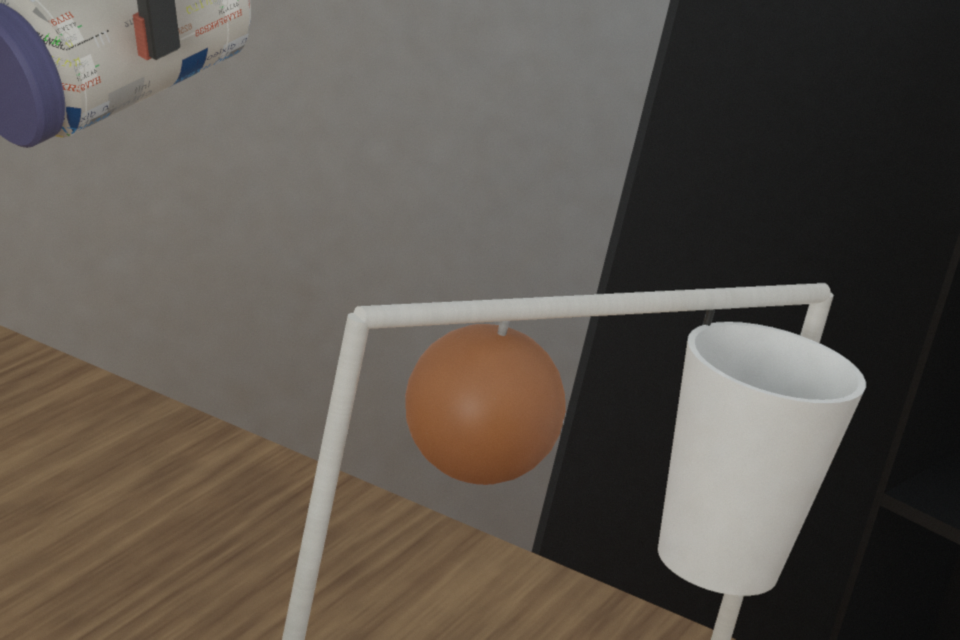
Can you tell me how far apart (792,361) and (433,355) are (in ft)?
0.571

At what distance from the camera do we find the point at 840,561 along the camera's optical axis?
7.376 feet

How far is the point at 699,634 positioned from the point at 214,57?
53.0cm

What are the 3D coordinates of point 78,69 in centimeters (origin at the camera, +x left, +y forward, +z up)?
(17.4, 89.7, 10.9)

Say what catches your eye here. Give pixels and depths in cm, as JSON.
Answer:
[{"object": "cup", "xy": [750, 451], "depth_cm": 85.9}]

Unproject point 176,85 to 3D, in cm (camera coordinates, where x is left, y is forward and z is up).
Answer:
(41.3, 281.3, 31.9)

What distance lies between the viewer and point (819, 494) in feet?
7.180

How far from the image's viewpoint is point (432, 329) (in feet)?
9.872

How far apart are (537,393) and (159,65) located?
0.792 feet

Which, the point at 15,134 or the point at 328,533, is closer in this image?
the point at 15,134

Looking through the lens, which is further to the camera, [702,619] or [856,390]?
[702,619]

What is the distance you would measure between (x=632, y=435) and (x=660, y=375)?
2.65 inches

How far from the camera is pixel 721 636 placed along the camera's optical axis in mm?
1000

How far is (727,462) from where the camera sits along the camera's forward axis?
2.837ft

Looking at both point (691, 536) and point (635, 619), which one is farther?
point (635, 619)

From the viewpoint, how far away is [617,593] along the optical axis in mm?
1319

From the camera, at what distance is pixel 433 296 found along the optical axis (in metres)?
2.988

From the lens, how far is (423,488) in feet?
10.216
